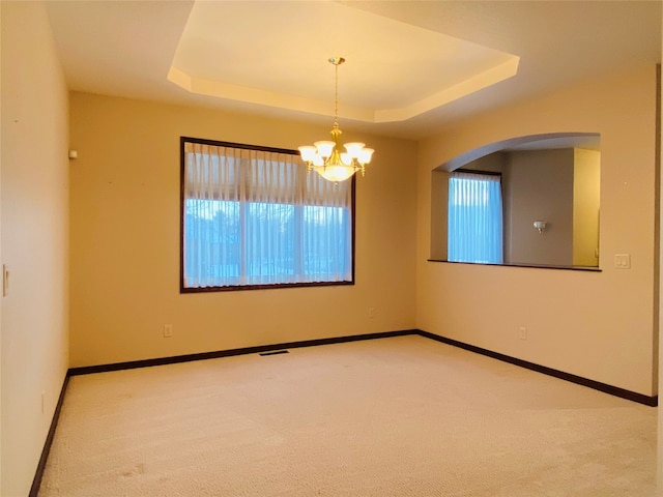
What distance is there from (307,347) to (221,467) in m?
2.70

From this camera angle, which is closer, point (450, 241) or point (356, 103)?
point (356, 103)

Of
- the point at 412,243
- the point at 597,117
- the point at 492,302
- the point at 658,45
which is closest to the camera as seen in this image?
the point at 658,45

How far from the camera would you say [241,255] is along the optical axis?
474cm

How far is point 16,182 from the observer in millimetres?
1837

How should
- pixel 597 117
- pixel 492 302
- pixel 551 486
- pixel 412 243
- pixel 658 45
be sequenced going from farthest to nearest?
pixel 412 243 > pixel 492 302 > pixel 597 117 > pixel 658 45 > pixel 551 486

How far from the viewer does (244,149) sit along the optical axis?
4754 mm

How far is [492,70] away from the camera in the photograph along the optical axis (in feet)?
12.5

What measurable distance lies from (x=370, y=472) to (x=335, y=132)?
8.40 feet

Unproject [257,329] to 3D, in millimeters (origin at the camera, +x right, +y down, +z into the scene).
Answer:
(-825, 906, 4848)

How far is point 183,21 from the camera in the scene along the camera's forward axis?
2.73 metres

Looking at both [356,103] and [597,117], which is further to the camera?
[356,103]

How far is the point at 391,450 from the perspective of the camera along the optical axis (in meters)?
2.57

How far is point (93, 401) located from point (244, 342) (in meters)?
1.69

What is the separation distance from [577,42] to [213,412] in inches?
143

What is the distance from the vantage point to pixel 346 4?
2539 mm

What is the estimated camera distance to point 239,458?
248cm

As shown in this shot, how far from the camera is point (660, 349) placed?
1954mm

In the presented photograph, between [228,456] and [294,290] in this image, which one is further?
[294,290]

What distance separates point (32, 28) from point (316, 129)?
326 cm

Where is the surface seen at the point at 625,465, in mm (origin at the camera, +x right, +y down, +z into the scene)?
(1626, 1202, 2410)

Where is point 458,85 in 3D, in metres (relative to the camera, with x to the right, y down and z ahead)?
(1.22, -1.57, 4.20)

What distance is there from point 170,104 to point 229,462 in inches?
135
